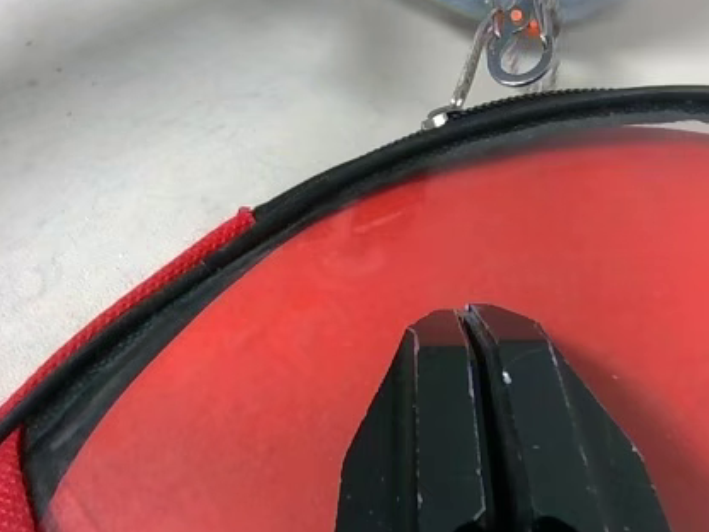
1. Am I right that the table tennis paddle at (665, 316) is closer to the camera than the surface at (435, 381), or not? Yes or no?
no
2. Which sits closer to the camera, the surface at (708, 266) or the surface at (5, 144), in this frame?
the surface at (708, 266)
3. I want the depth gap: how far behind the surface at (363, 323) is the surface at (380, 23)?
around 7.4cm
